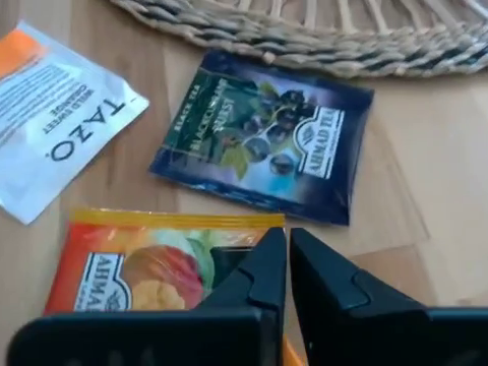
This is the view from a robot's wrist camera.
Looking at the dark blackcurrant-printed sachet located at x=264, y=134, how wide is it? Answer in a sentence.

The span of the dark blackcurrant-printed sachet located at x=264, y=134 from edge to edge is 0.075m.

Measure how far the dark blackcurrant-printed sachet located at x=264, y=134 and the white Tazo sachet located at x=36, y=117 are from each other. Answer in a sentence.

distance from the dark blackcurrant-printed sachet located at x=264, y=134 to the white Tazo sachet located at x=36, y=117 is roughly 0.093m

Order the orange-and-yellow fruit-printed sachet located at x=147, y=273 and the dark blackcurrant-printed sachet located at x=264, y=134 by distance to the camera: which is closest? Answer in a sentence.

Looking at the orange-and-yellow fruit-printed sachet located at x=147, y=273 and the dark blackcurrant-printed sachet located at x=264, y=134, the camera sits closer to the orange-and-yellow fruit-printed sachet.

